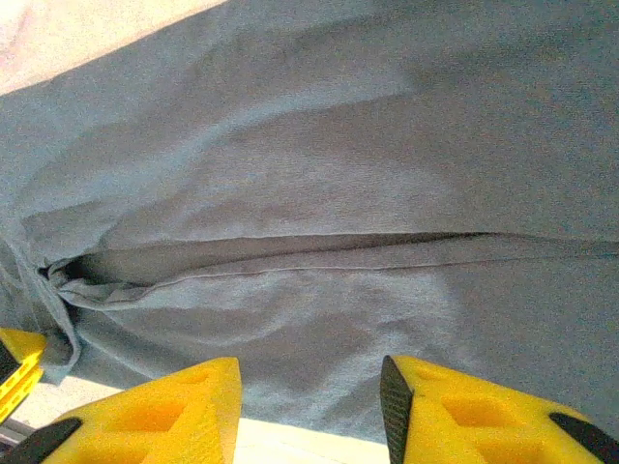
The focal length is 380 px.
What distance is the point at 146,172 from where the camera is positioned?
0.23m

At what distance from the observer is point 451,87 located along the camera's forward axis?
0.499 feet

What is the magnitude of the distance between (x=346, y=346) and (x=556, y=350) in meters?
0.10

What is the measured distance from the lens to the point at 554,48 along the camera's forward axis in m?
0.14

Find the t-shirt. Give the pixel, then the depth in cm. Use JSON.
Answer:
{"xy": [338, 174], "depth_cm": 18.3}

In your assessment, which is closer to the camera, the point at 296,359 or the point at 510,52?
the point at 510,52

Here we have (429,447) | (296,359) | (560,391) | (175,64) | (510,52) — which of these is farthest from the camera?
(296,359)

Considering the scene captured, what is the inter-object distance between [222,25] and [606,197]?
0.602 ft

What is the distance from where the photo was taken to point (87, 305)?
273mm

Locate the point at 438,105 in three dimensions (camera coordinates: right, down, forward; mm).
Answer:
(55, -53, 156)

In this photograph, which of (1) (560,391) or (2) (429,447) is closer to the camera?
(2) (429,447)

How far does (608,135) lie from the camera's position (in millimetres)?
135

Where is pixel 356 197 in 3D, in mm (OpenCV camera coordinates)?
(25, -17, 182)

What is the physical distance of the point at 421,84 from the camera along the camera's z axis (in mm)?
157

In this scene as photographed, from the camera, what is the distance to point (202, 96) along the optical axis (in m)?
0.20

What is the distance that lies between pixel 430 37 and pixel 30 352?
0.34m

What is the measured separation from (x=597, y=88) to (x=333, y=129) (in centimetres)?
10.1

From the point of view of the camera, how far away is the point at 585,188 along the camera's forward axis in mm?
143
